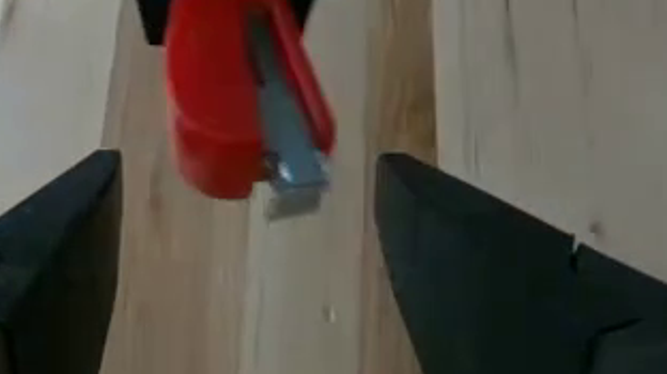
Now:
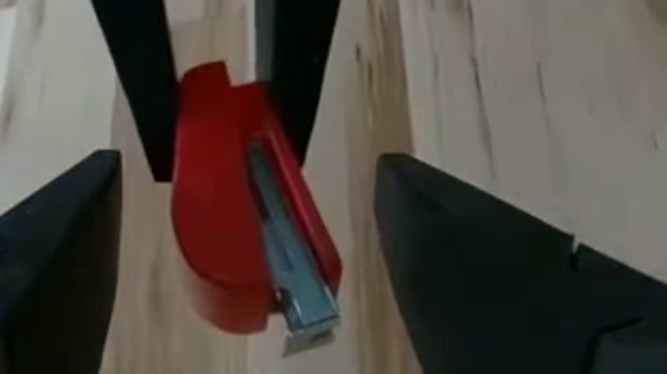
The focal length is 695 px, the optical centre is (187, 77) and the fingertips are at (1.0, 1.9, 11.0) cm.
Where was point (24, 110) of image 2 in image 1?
[28, 6]
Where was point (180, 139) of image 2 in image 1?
[177, 2]
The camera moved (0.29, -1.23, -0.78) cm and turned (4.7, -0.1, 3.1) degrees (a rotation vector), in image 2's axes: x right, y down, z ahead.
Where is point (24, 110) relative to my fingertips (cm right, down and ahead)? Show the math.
Same point in image 1: (28, 6)
Lens distortion: small
With the camera's turn undone = (28, 6) rotated by (-4.7, 0.1, -3.1) degrees = (28, 72)
Parallax in y = 72 - 110 = -38 px
Pixels from centre = 72 - 77 = -5 px
Depth = (focal length * move down - pixels from centre * move ahead) / parallax = (695 * (-1.23) - (-5) * (-0.78)) / (-38) = (-854.85 - 3.9) / (-38) = -858.75 / (-38) = 22.6 cm
Right of the camera = (x - centre x) * depth / focal length = (24 - 187) * 22.6 / 695 = -5.3 cm
Down from the camera = (y - centre y) * depth / focal length = (110 - 77) * 22.6 / 695 = 1.1 cm
From the fingertips = (right, down, depth) - fingertips = (-5.3, 1.1, 22.6) - (1.0, 1.9, 11.0) = (-6.3, -0.8, 11.6) cm
If I closed now, would that point be between the fingertips? no
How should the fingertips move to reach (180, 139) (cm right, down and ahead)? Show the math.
Same point in image 1: (177, 2)
Lens distortion: small
With the camera's turn undone = (177, 2) rotated by (-4.7, 0.1, -3.1) degrees = (176, 60)
Parallax in y = 60 - 139 = -79 px
Pixels from centre = 60 - 77 = -17 px
Depth = (focal length * move down - pixels from centre * move ahead) / parallax = (695 * (-1.23) - (-17) * (-0.78)) / (-79) = (-854.85 - 13.26) / (-79) = -868.11 / (-79) = 11.0 cm
Right of the camera = (x - centre x) * depth / focal length = (180 - 187) * 11.0 / 695 = -0.1 cm
Down from the camera = (y - centre y) * depth / focal length = (139 - 77) * 11.0 / 695 = 1.0 cm
From the fingertips = (right, down, depth) - fingertips = (-0.1, 1.0, 11.0) - (1.0, 1.9, 11.0) = (-1.1, -0.9, 0.0) cm
If I closed now, would that point be between the fingertips? yes
